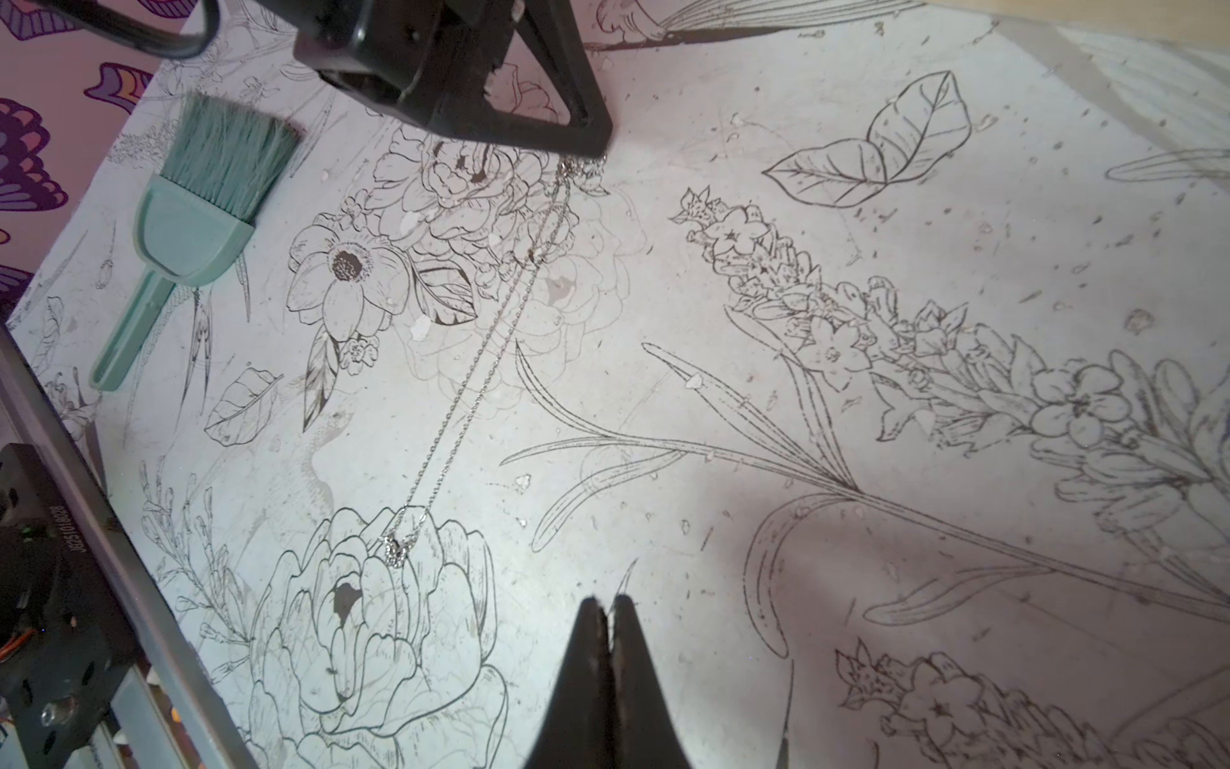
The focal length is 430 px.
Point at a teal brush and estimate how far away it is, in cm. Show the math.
Position in the image: (200, 200)
Edge pixels: (125, 377), (247, 107)
Apparent size = √((247 - 125)² + (377 - 107)²) = 296 px
Actual size ≈ 18.0 cm
Depth = focal length × actual size / apparent size = 430 × 18.0 / 296 = 26.1 cm
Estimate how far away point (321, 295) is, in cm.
23.3
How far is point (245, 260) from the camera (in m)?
0.263
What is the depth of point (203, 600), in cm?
21.4
